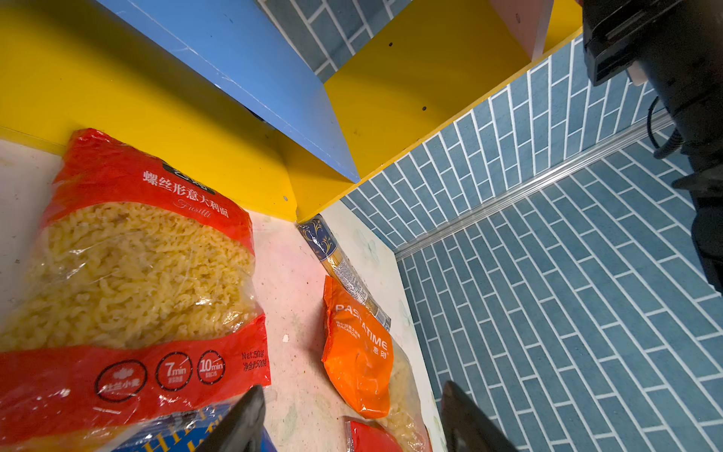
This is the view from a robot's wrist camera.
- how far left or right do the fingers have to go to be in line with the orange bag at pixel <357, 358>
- right: 0.5 inches
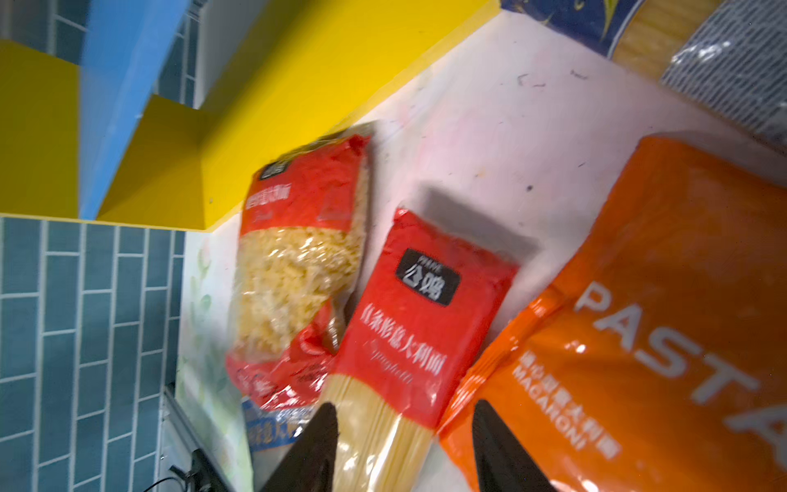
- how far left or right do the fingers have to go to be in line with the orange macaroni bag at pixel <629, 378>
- right: 3.6 inches
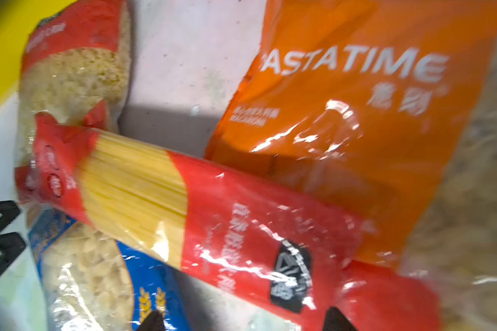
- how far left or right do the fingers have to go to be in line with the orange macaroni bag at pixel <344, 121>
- right: 2.6 inches
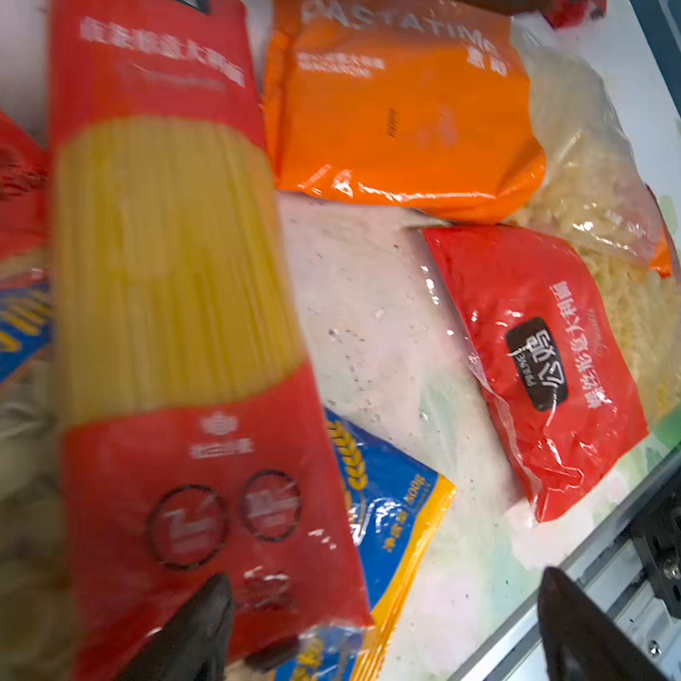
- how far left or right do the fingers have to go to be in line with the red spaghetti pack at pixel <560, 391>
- right: 4.3 inches
